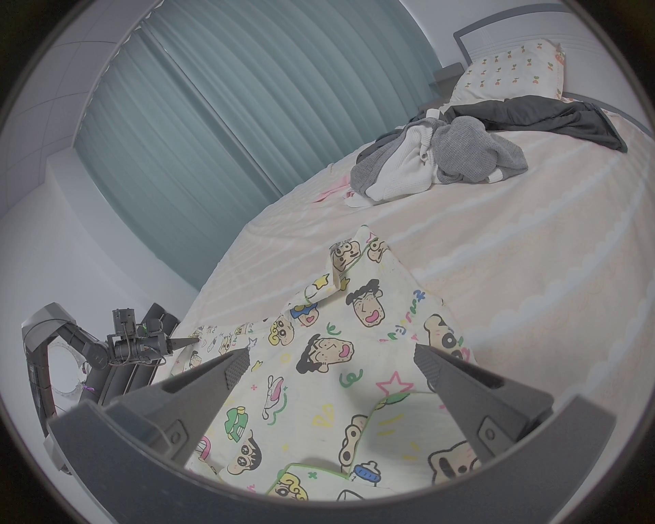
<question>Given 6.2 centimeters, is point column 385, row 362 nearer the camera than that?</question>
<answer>no</answer>
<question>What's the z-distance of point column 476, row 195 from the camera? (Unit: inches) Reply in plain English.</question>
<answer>In camera coordinates, point column 476, row 195 has a depth of 7.5 inches.</answer>
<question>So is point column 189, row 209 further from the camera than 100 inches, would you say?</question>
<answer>no</answer>
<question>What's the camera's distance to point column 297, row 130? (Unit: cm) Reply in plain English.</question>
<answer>Looking through the camera, point column 297, row 130 is about 108.6 centimeters away.</answer>
